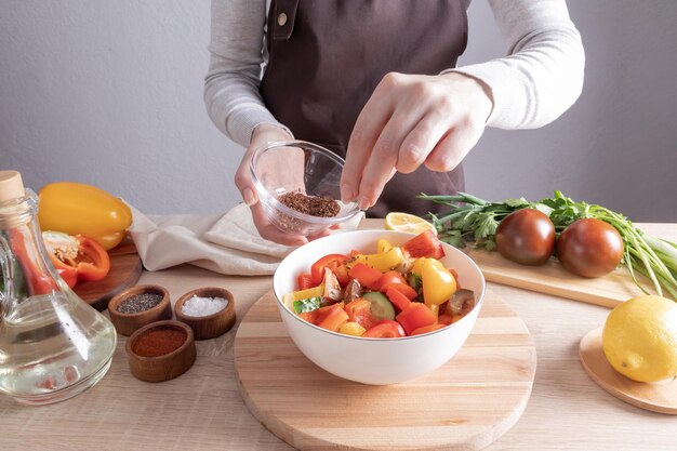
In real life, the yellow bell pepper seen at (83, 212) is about 10.0 cm long.
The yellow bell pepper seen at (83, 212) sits 83.7 cm from the camera.
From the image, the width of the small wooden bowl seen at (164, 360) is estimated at 5.9 cm.
